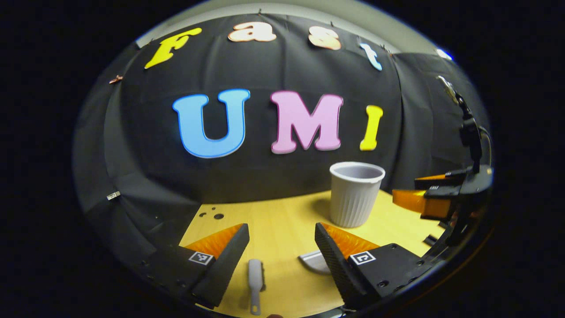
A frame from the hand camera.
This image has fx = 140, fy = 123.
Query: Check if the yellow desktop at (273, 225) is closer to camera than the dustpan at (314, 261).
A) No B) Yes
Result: A
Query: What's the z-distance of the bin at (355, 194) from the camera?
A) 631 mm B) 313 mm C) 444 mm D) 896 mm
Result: B
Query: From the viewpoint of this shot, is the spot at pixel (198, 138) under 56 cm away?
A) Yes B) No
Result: A
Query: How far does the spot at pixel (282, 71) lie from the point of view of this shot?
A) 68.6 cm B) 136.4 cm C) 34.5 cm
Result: C
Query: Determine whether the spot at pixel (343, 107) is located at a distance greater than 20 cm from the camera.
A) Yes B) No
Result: A
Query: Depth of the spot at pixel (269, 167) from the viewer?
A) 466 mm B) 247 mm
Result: A
